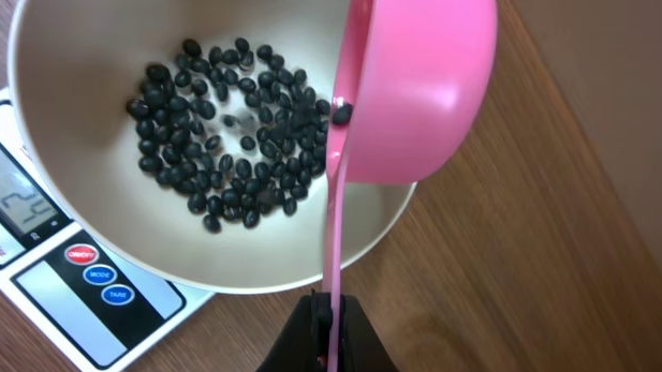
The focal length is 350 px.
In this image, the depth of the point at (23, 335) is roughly 18.6 cm.
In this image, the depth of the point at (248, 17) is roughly 19.8 cm.
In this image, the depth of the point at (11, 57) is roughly 11.1 cm.
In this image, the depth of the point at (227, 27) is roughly 19.9 cm.
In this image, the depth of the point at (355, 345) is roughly 6.5 cm.
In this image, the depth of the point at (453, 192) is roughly 31.0 cm.
